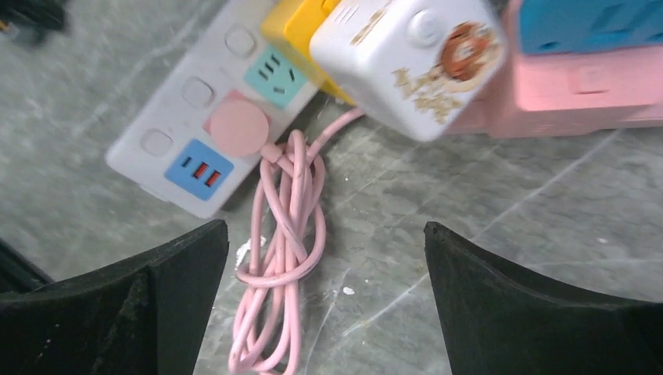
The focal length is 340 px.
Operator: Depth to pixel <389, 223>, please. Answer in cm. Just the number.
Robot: 24.5
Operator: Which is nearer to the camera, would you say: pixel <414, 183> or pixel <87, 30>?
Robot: pixel <414, 183>
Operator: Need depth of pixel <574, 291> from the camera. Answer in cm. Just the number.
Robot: 7.8
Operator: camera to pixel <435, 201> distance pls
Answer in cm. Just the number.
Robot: 24.0
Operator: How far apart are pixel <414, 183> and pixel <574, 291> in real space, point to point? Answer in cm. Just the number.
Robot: 16.8
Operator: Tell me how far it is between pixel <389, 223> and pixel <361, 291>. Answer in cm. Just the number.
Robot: 5.3
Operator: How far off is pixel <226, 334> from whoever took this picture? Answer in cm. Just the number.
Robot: 26.3
